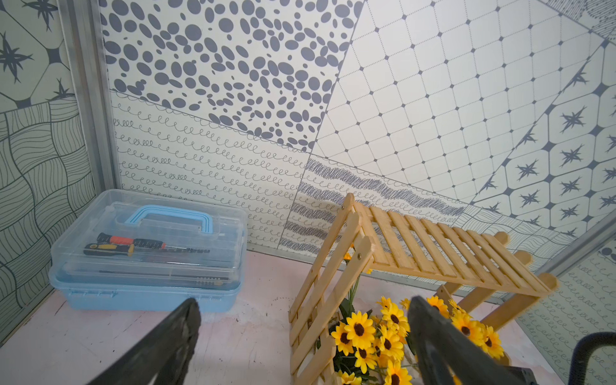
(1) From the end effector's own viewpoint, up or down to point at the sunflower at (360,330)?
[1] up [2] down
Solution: [2] down
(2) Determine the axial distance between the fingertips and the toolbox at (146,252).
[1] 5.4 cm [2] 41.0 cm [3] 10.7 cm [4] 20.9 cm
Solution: [4] 20.9 cm
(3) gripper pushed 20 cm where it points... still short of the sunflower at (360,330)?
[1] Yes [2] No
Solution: [2] No
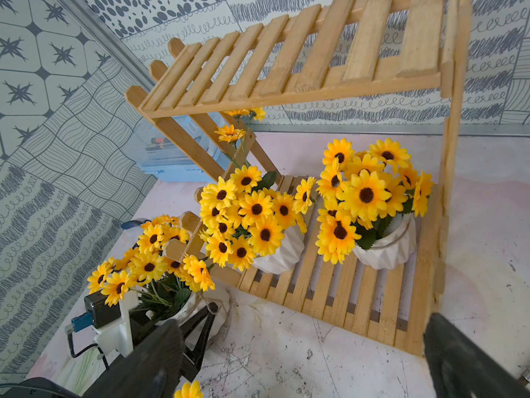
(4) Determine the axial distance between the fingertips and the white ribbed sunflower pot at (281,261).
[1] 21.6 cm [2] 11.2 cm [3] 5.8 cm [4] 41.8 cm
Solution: [1] 21.6 cm
